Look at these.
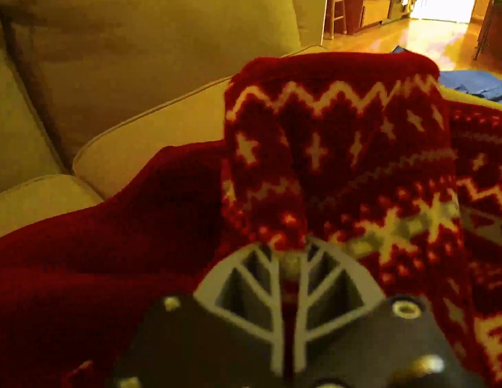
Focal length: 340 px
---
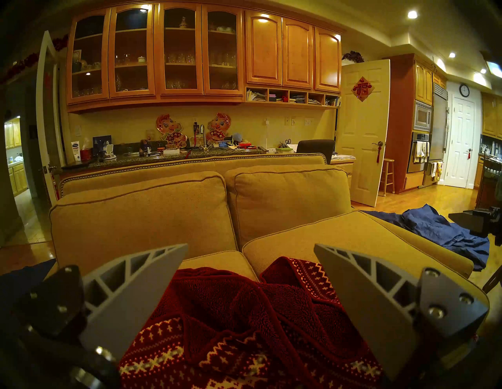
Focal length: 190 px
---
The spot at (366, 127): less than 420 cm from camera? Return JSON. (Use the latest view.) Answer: {"value": true}
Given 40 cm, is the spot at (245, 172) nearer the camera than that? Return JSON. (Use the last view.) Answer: {"value": false}
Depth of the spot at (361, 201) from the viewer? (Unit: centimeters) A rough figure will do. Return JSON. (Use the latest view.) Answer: {"value_cm": 270}
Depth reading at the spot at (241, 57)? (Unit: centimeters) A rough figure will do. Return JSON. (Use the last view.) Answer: {"value_cm": 177}
